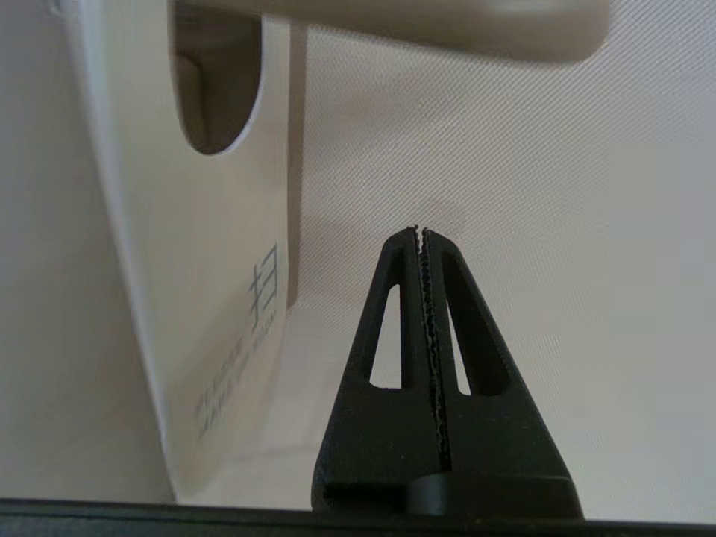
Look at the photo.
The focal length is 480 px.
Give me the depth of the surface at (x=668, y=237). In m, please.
About 0.162 meters.

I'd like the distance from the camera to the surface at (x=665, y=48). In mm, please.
About 142 millimeters.

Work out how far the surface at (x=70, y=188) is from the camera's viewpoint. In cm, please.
About 57.2 centimeters.

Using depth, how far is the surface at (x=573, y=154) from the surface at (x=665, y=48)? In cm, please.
About 4.0 centimeters.

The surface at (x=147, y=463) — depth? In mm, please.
About 887 millimeters.

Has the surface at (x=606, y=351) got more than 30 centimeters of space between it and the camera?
Nope.

